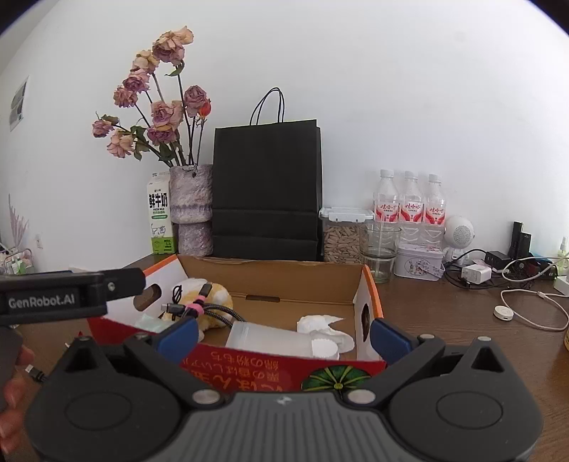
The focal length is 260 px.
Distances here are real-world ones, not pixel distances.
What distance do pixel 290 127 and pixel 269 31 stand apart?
14.53 inches

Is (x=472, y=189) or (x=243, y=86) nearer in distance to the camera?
(x=472, y=189)

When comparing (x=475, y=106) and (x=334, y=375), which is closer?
(x=334, y=375)

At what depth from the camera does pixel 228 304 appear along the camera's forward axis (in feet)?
1.139

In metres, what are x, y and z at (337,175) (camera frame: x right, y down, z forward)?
(0.131, -0.204, 0.638)

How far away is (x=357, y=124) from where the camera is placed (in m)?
0.587

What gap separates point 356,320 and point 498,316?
0.879 ft

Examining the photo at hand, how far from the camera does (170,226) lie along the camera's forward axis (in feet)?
2.276

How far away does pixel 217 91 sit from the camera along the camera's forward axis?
25.14 inches

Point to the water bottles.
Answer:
[411,202]

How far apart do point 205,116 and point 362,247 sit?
42.9 cm

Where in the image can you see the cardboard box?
(277,277)

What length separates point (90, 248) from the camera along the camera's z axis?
945 millimetres

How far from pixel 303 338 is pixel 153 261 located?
0.544 meters

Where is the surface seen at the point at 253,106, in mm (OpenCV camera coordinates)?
(-88, -407, 631)

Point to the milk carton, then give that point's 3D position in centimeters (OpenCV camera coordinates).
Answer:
[160, 216], at (-35.2, -11.2, 68.5)

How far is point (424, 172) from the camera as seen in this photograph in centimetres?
57.8

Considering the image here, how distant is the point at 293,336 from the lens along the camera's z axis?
0.267m

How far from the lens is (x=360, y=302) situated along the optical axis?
0.363 m

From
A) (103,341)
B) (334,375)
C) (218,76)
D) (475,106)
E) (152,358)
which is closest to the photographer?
(152,358)
